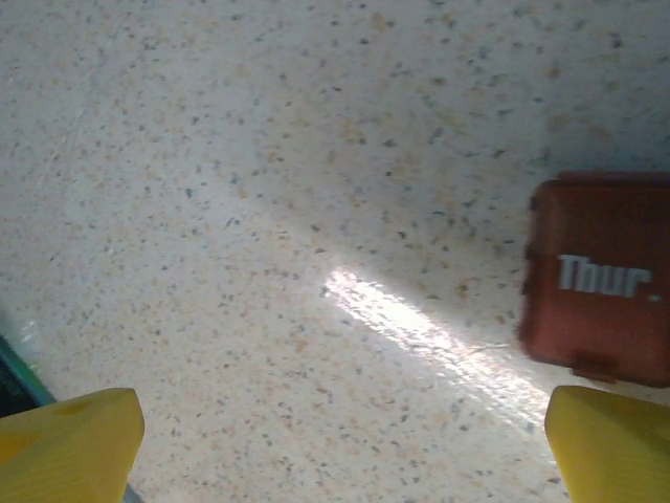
For this image, determine the depth of pixel (393, 25). I need it in cm. Answer in a sentence.
=> In camera coordinates, pixel (393, 25) has a depth of 11.2 cm.
For this image, determine the depth of pixel (553, 333). I need it in cm. Answer in a sentence.
=> In camera coordinates, pixel (553, 333) has a depth of 8.4 cm.
For this image, determine the depth of pixel (81, 430). I need it in cm. Answer in a sentence.
=> In camera coordinates, pixel (81, 430) has a depth of 7.3 cm.
For this image, determine the depth of pixel (99, 40). I need it in cm. Answer in a sentence.
=> In camera coordinates, pixel (99, 40) has a depth of 18.1 cm.
For this image, determine the depth of pixel (361, 65). I need it in cm. Answer in a sentence.
=> In camera coordinates, pixel (361, 65) has a depth of 11.9 cm.
